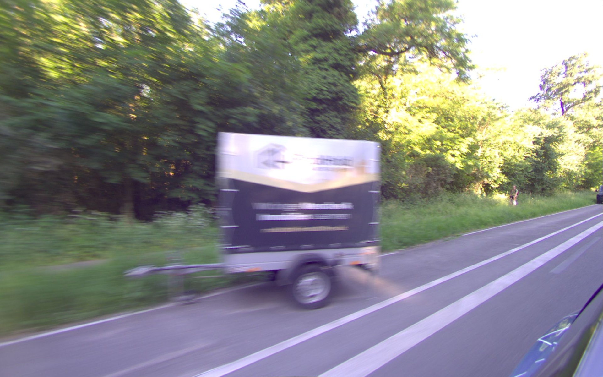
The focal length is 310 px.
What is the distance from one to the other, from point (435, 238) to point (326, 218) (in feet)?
21.6

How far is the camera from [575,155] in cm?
4129

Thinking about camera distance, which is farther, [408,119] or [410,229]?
[408,119]

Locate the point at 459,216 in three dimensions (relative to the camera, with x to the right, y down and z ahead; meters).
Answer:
(6.43, 1.21, 12.41)

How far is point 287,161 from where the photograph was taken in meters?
4.06

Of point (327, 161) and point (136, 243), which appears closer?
point (327, 161)

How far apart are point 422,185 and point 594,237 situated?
10251 millimetres

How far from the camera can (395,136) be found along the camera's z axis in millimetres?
21415

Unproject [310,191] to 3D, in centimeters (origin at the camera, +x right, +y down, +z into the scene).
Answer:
(17, 8, 413)

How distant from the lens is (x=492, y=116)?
27308 mm

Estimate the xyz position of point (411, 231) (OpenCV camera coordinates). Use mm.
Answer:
(3488, 1370, 9502)

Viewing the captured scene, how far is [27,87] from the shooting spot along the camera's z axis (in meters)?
8.09

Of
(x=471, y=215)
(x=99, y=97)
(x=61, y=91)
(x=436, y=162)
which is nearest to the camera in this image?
(x=61, y=91)

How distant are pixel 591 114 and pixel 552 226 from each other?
184ft

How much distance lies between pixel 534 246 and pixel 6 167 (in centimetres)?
1346

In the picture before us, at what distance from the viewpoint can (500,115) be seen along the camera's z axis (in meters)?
26.4

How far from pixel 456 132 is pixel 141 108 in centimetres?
2296

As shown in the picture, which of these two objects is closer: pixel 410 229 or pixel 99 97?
pixel 99 97

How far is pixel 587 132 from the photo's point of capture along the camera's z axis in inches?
2089

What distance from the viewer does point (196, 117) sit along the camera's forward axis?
8733 millimetres

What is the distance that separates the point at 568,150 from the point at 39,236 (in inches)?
1848

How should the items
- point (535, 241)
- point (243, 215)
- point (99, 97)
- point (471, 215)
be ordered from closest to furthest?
1. point (243, 215)
2. point (99, 97)
3. point (535, 241)
4. point (471, 215)

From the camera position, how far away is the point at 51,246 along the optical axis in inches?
263
